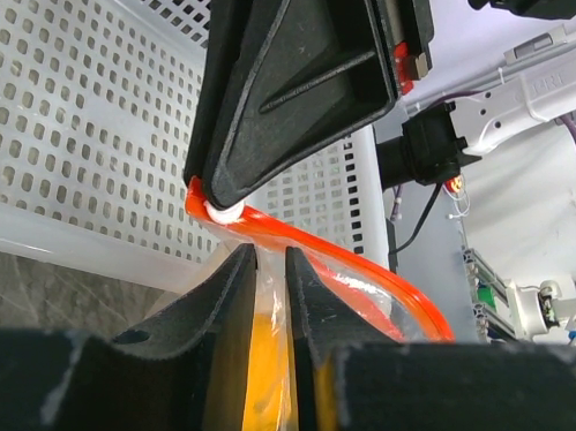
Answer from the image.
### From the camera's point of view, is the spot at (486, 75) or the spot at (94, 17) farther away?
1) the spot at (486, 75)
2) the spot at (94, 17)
1

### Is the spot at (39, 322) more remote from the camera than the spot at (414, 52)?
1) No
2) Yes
2

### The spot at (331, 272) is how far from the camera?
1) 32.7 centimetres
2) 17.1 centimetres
2

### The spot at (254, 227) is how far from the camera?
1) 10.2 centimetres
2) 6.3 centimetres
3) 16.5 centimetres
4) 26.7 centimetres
3

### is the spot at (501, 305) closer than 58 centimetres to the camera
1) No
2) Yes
1

